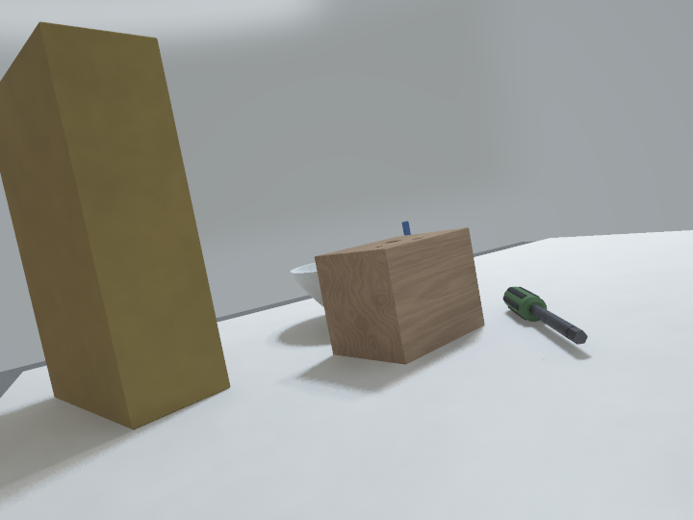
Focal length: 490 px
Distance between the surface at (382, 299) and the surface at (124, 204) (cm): 16.3
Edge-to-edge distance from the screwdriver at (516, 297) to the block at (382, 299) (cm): 2.3
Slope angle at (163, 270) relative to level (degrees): 90
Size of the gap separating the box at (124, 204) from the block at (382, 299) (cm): 7.6
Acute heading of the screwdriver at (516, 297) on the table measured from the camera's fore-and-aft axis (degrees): 5
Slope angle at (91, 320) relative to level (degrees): 90
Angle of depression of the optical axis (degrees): 5
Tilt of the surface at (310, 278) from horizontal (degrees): 66
